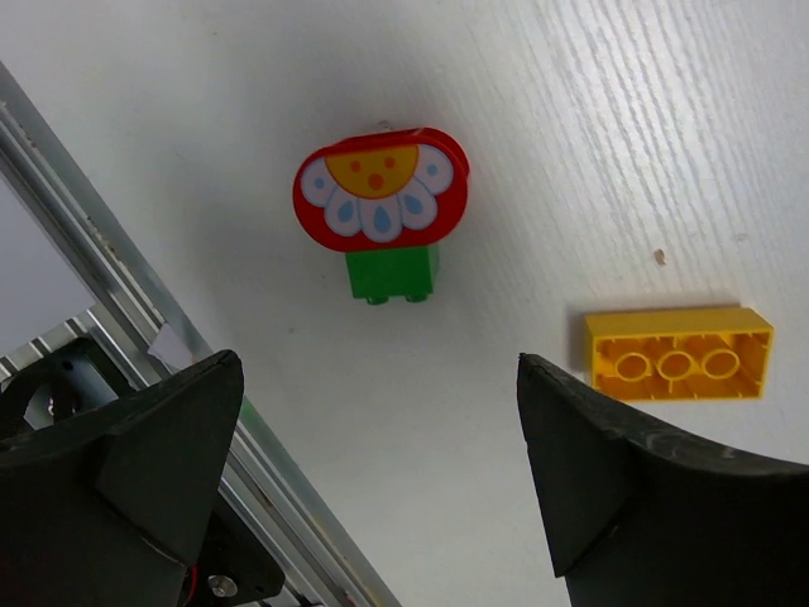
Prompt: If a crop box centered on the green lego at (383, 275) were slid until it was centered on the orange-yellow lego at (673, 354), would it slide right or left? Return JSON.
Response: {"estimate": "right"}

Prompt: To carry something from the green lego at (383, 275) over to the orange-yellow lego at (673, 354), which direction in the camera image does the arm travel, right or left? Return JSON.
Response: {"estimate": "right"}

